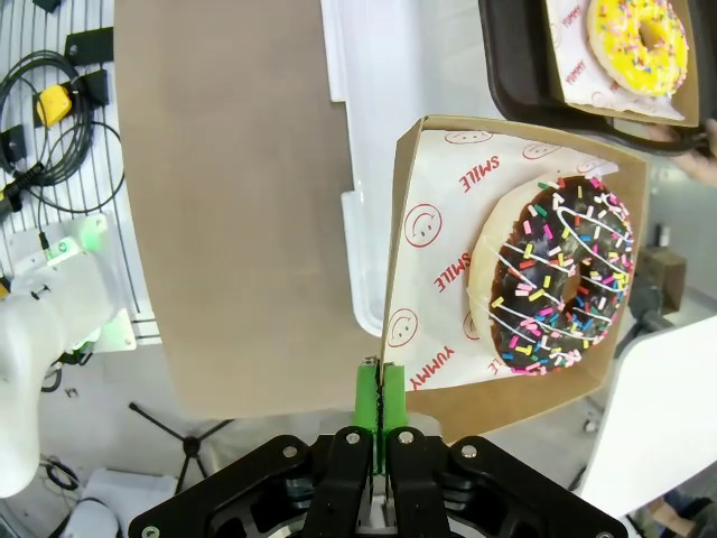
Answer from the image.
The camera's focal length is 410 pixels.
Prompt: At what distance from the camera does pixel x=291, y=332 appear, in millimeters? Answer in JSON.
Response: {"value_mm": 506}

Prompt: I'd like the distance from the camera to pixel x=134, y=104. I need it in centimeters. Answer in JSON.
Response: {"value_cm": 39.3}

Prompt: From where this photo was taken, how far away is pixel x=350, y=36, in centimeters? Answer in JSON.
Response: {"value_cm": 39.1}

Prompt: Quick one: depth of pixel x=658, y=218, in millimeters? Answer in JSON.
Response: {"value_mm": 1472}

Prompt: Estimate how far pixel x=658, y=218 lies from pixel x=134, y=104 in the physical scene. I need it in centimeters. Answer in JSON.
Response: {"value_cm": 194.5}

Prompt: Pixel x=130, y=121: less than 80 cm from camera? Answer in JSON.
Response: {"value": true}

